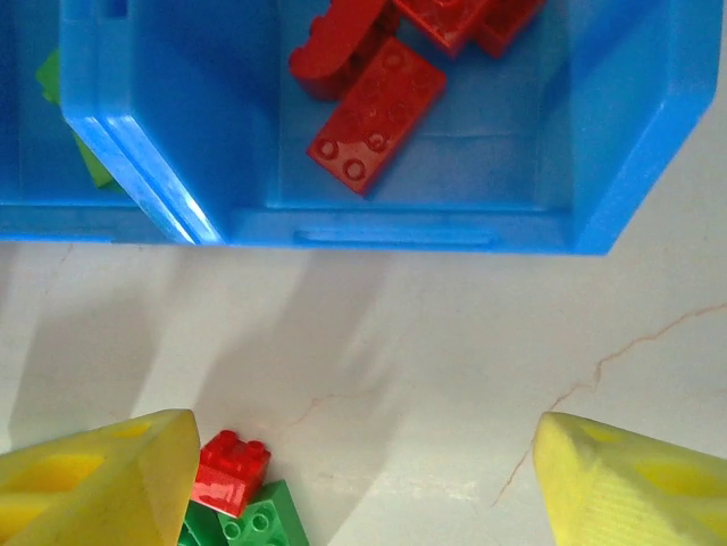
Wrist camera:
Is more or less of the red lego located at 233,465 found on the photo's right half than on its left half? less
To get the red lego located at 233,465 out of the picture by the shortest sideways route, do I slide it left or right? left
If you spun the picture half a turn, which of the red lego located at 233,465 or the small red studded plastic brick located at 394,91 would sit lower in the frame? the small red studded plastic brick
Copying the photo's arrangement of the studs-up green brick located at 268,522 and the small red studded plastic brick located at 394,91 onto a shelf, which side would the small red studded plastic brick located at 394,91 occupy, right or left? right
